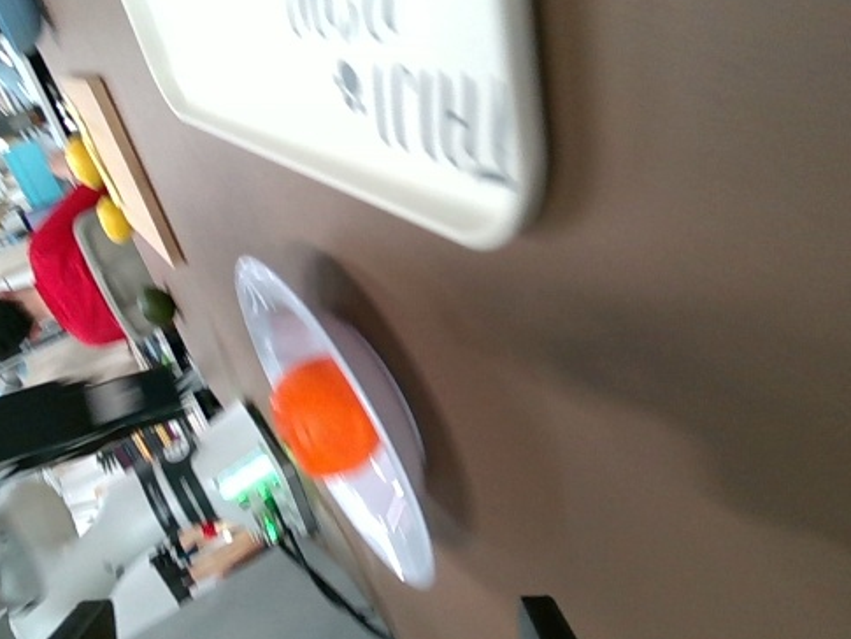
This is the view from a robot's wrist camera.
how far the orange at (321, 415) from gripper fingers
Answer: Approximately 21.2 centimetres.
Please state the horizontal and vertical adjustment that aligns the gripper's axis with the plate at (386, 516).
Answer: Right by 2.8 centimetres, then down by 7.5 centimetres.
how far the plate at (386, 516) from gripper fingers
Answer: Approximately 28.3 centimetres.
